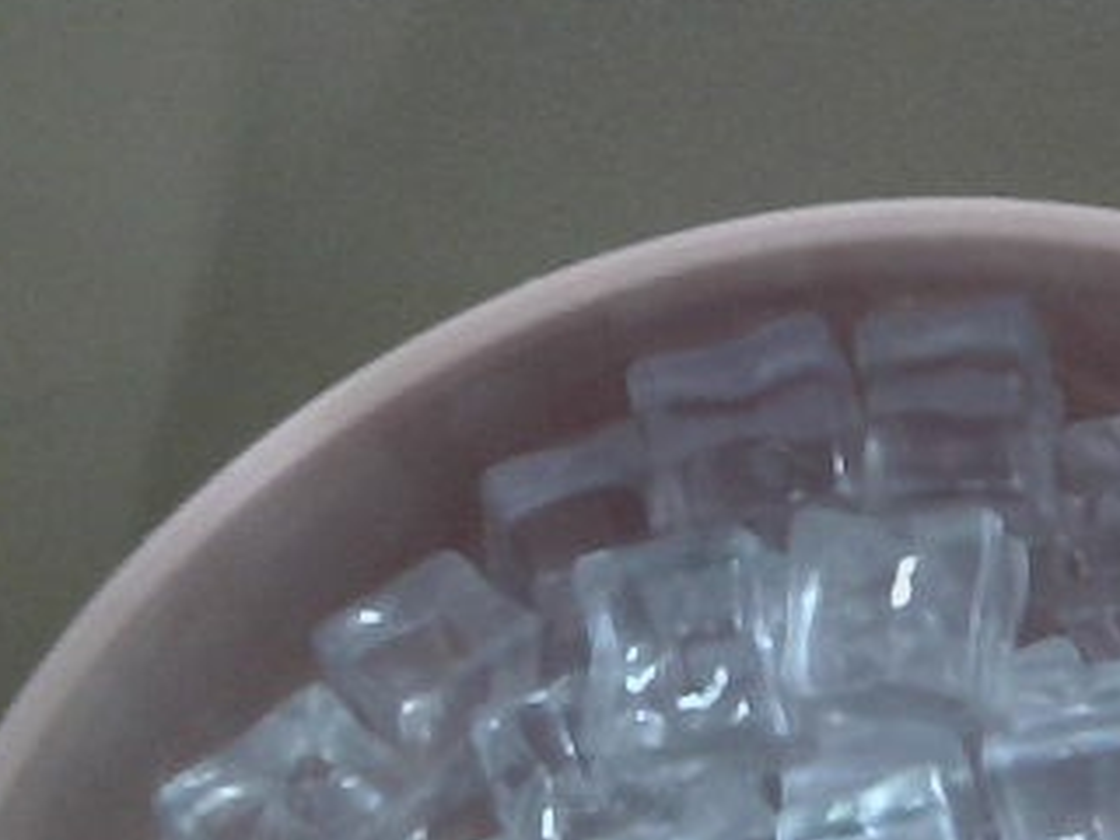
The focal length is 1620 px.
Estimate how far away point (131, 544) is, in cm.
24.2
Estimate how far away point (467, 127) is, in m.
0.243
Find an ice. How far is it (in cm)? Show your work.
Pixel: (750, 418)
Edges: (650, 451), (857, 415)
Span in pixels = sqrt((857 - 650)^2 + (451 - 415)^2) = 210 px
True span ≈ 2.5 cm
Depth = focal length * true span / span in pixels = 1620 * 2.5 / 210 = 19.3 cm
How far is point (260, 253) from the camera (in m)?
0.242
